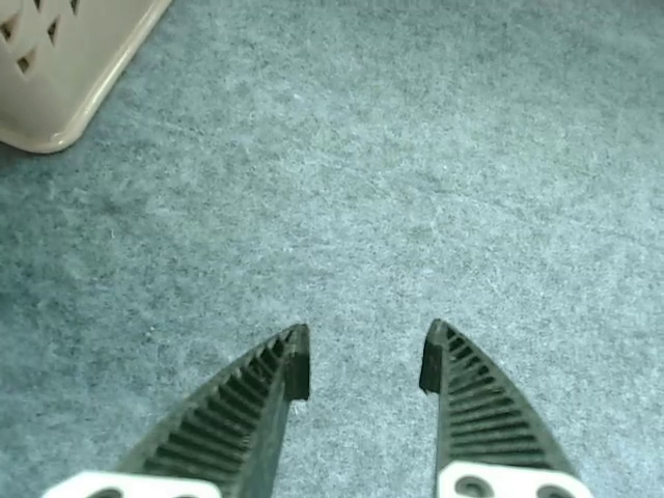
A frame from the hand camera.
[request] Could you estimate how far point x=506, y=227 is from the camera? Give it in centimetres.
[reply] 25.0
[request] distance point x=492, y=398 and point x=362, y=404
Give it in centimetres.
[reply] 11.3
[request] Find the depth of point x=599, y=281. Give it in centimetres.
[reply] 25.1
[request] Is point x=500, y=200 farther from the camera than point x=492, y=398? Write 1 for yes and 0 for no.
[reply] 1
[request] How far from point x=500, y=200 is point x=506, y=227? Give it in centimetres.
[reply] 1.6
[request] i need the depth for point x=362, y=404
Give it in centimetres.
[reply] 20.2
